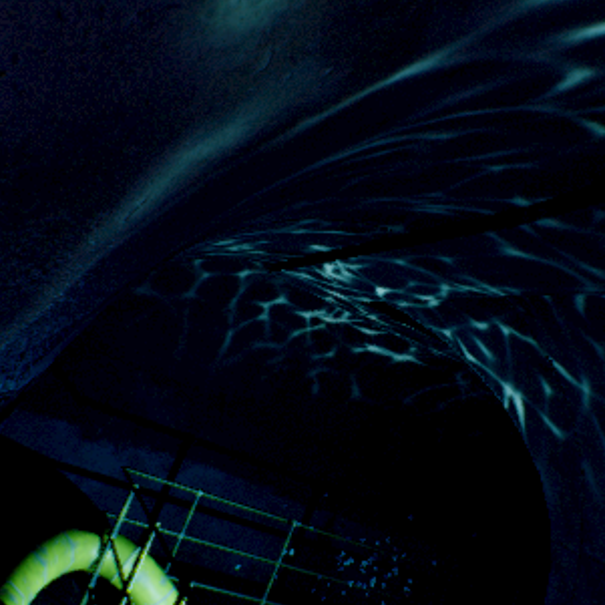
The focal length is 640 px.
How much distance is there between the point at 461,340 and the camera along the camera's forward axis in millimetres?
5958

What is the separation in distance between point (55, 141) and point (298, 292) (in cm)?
700

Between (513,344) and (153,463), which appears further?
(153,463)

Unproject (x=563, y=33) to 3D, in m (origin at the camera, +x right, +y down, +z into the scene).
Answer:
(0.57, -0.58, 1.36)

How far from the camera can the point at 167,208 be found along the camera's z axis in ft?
3.55

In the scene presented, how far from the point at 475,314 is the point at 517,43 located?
424cm

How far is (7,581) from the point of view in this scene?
499 cm

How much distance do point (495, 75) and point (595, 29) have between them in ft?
0.79

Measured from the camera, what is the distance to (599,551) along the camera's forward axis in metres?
4.87

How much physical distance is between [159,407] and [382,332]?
121 inches

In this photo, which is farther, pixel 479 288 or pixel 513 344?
pixel 513 344

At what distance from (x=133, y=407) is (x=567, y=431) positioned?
5.47 metres

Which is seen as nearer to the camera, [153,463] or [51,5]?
[51,5]

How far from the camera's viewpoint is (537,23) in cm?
125

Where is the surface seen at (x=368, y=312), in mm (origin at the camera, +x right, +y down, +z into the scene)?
(764, 120, 7072)

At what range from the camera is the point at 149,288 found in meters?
7.99

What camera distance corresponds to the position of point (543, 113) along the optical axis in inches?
80.1

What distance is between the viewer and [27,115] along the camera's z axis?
2.16ft

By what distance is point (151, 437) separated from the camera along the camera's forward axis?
8.55m

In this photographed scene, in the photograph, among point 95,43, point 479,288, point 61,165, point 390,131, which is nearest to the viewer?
point 95,43

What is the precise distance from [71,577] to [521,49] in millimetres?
7097

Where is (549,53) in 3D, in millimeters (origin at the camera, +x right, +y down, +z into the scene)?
(586, -584, 1480)

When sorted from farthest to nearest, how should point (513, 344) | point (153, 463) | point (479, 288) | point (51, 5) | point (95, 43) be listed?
point (153, 463) > point (513, 344) > point (479, 288) > point (95, 43) > point (51, 5)
